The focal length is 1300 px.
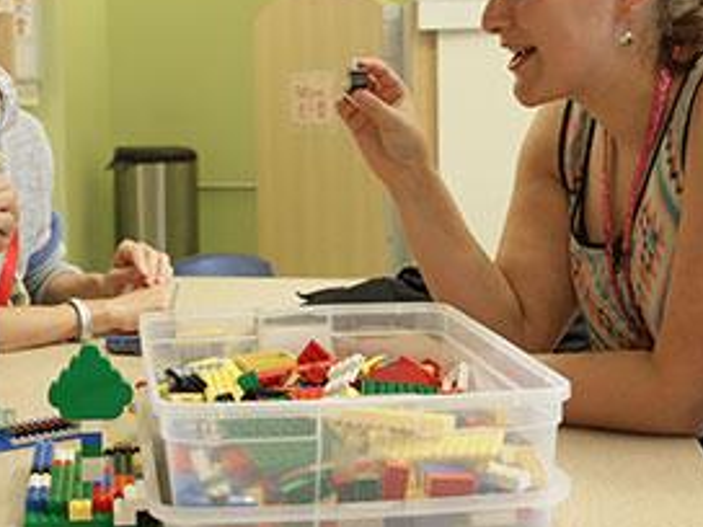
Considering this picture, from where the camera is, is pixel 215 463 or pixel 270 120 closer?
pixel 215 463

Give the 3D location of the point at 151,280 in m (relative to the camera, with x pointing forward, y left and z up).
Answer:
(2.03, 0.32, -0.03)

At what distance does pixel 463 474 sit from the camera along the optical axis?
1.04m

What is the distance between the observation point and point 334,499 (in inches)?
40.6

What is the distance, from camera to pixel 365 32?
13.2 feet

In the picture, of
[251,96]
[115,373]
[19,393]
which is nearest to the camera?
[115,373]

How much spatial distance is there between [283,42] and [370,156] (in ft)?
8.36

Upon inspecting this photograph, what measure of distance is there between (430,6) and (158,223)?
2.21 meters

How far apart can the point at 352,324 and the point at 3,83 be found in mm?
874

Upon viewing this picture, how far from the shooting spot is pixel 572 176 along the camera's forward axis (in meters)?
1.78

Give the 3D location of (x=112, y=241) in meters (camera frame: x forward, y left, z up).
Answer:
(5.57, 1.04, 0.09)

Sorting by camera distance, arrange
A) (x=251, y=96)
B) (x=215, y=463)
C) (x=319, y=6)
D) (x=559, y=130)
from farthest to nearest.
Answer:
1. (x=251, y=96)
2. (x=319, y=6)
3. (x=559, y=130)
4. (x=215, y=463)

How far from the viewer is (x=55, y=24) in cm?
440

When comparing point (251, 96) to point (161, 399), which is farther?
point (251, 96)

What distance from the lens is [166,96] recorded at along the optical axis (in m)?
5.66

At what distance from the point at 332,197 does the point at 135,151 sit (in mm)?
1238

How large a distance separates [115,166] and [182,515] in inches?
172

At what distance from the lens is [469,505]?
103 cm

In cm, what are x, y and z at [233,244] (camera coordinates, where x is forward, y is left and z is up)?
(577, 52, 9)

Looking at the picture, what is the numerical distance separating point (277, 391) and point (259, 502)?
0.56 feet

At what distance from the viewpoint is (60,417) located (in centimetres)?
141

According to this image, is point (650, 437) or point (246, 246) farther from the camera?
point (246, 246)

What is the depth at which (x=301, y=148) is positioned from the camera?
4.36 m
